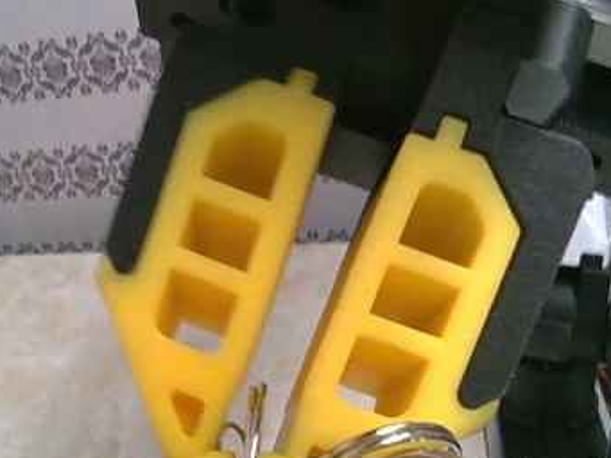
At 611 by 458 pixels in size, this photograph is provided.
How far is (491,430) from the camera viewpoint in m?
0.530

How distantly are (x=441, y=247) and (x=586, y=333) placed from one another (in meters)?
0.374

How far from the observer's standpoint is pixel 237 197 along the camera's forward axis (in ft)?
0.342

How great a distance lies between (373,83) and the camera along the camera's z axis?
124 mm

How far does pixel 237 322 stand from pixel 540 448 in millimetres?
453

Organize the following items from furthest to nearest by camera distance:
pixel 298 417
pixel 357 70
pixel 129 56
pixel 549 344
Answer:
pixel 129 56
pixel 549 344
pixel 357 70
pixel 298 417

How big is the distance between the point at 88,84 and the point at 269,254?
74.1cm

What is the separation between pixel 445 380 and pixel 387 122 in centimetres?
5.2

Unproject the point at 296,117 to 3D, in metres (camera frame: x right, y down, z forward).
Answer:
(-0.001, -0.017, 0.105)

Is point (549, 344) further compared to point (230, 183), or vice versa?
point (549, 344)

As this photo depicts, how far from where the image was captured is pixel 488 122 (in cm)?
10.4

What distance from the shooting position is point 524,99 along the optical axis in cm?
10.5

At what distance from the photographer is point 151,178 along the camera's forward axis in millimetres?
104

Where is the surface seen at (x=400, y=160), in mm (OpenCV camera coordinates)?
(13, -10, 103)

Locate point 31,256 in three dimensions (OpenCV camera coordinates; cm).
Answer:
(-33.2, 3.4, 82.7)

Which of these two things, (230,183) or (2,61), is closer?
(230,183)

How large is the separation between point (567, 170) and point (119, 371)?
58.5 centimetres

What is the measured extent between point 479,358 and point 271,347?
1.792ft

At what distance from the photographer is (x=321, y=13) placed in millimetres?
109

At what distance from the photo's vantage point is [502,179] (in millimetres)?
104

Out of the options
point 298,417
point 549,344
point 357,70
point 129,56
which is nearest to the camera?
point 298,417

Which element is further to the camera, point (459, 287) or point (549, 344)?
point (549, 344)

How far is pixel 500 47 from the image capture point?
0.346ft
